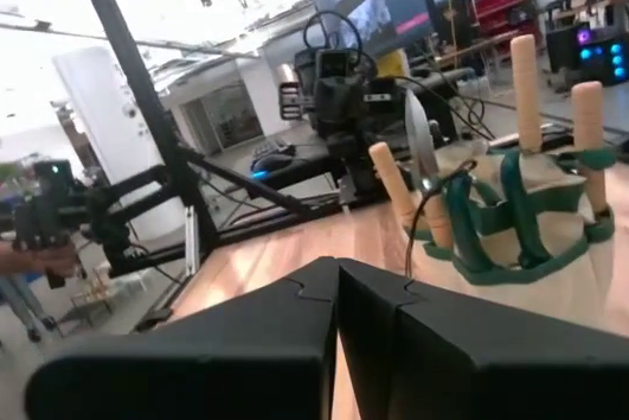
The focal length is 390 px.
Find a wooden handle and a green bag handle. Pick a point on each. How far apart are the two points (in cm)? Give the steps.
Wooden handle: at (588, 91), depth ≈ 25.5 cm
Green bag handle: at (534, 254), depth ≈ 25.3 cm
Difference across the image ≈ 11.4 cm
Depth difference = 25.5 - 25.3 = 0.2 cm
Straight-line distance = √(difference across the image² + depth difference²) = √(11.4² + 0.2²) = 11.4 cm
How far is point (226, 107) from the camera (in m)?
4.72
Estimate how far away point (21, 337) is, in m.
2.99
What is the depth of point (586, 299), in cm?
26.7
